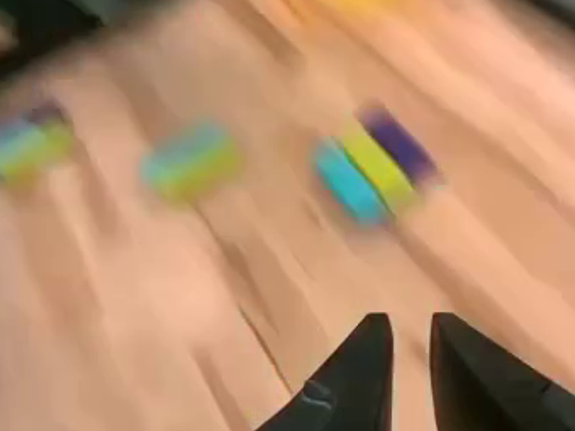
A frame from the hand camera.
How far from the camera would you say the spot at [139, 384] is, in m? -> 0.388 m
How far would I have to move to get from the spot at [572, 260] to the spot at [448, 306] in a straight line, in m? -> 0.088 m
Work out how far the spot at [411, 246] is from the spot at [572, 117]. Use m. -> 0.165 m
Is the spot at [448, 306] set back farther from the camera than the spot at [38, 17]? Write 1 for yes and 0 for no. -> 0
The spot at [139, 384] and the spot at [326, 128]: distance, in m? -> 0.246 m
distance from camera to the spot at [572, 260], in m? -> 0.341 m
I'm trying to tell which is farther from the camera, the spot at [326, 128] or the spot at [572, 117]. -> The spot at [326, 128]
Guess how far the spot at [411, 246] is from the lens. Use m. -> 0.383 m
